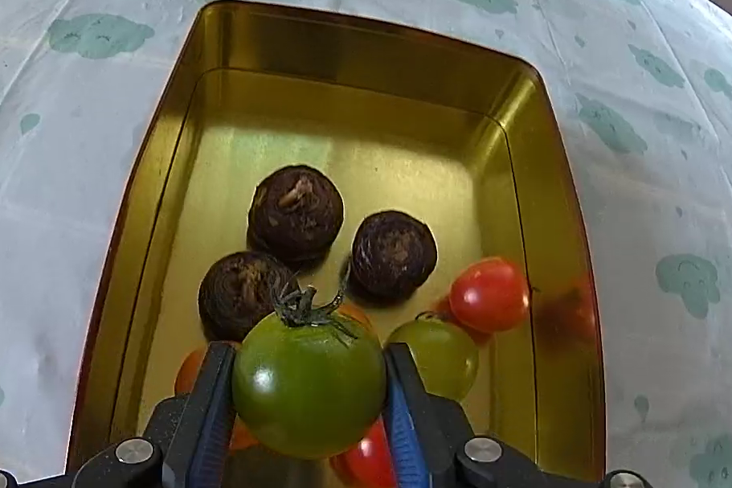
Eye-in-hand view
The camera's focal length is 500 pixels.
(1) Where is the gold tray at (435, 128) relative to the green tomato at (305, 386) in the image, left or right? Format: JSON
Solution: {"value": "right"}
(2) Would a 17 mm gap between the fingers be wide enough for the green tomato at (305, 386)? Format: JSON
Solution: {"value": false}
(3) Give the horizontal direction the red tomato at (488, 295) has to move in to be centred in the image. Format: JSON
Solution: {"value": "left"}
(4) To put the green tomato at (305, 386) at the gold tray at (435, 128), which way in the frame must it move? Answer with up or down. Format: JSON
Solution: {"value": "up"}
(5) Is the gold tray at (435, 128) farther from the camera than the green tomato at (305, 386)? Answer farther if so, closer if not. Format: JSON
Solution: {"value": "farther"}
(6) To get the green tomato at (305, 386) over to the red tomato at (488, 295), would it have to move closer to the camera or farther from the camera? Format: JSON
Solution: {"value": "farther"}
